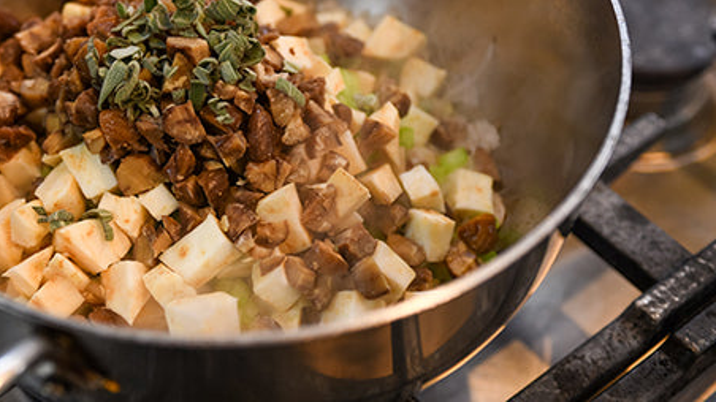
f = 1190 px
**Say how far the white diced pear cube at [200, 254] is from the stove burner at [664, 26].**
24.2 cm

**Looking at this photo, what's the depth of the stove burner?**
52.2 cm

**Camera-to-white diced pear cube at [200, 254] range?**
41.5 cm

